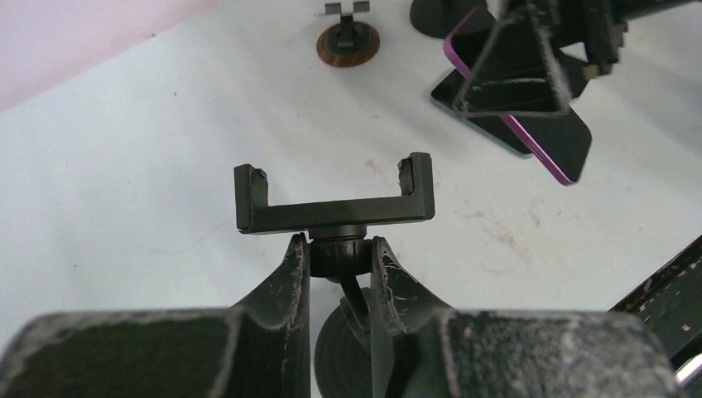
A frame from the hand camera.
Prompt: How much distance separates the camera from the U-shaped cradle near (334, 208) (centimeters)? Number only.
Response: 12.9

Prompt: How far is it from the surface at (392, 152) over to the surface at (437, 50) (centimeters)? Number only.
Response: 18.1

Prompt: I'm checking: the surface at (234, 128) further than 90 cm from the camera? Write 1 for yes and 0 for no.
Response: 0

Prompt: What distance is the surface at (98, 286) from the camera at (centimeters)? Number only.
Response: 40.3

Prompt: does the surface at (437, 50) sit closer to the lens than the surface at (392, 152) does
Write 1 for yes and 0 for no.
Response: 0

